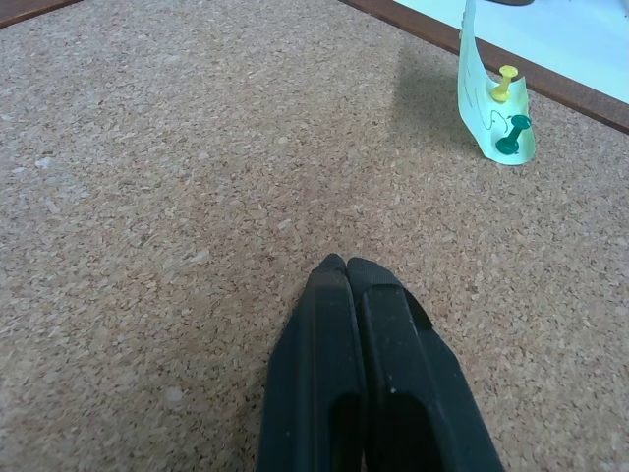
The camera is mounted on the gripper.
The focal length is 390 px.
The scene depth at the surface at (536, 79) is 173 millimetres.
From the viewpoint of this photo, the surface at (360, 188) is 126 millimetres away.
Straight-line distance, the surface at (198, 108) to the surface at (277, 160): 38 millimetres.
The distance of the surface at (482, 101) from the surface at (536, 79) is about 42 millimetres.
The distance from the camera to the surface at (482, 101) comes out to 154 millimetres.
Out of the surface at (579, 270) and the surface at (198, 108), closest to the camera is the surface at (579, 270).
